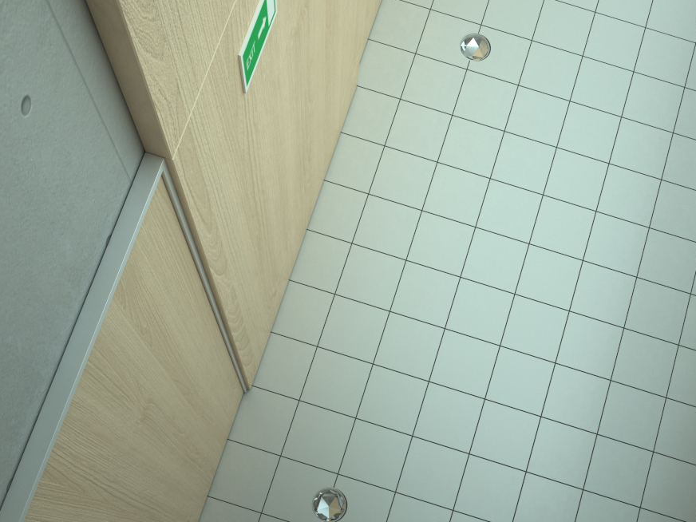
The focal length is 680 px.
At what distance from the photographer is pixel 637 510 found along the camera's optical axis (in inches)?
136

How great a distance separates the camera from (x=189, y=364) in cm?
249

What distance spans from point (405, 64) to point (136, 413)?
3162mm

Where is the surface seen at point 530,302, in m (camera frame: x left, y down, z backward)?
(-1.03, 0.23, -3.95)

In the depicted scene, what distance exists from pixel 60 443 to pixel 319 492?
207 centimetres

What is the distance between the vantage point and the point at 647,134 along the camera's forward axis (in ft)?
14.7

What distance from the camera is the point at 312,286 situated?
3937 mm

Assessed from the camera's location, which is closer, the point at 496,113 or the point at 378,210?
the point at 378,210

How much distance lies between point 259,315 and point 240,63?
1441mm

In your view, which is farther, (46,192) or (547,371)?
(547,371)

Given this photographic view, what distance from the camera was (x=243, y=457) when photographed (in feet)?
11.4

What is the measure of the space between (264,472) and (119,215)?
81.4 inches

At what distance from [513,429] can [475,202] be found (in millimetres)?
1355

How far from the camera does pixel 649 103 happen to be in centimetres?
456

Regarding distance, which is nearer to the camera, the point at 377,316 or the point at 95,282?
the point at 95,282

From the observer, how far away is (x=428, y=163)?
4313 millimetres

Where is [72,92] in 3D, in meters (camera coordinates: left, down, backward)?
(0.53, -0.31, -1.45)

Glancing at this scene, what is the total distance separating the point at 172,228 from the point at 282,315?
6.16ft

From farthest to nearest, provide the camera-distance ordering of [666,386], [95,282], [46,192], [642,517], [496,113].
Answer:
[496,113], [666,386], [642,517], [95,282], [46,192]

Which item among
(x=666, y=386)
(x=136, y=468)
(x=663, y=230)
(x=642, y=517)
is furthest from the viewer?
(x=663, y=230)

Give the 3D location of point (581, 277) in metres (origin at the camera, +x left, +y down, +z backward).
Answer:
(-1.34, 0.10, -4.04)

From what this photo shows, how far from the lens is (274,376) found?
12.1 feet

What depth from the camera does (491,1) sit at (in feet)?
15.8
